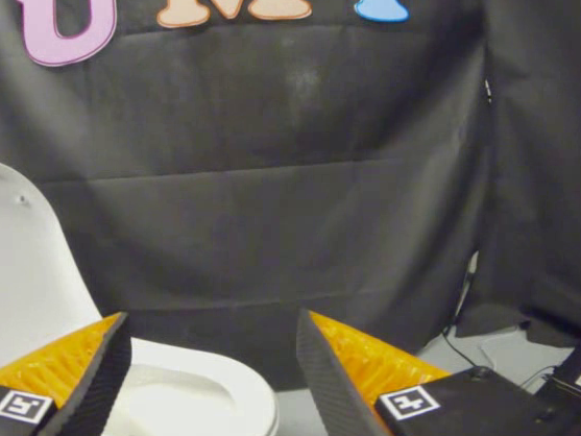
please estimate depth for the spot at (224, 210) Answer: approx. 769 mm
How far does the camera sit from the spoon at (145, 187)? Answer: spoon not found
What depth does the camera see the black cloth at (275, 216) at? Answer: approx. 801 mm
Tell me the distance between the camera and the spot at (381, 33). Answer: approx. 715 mm
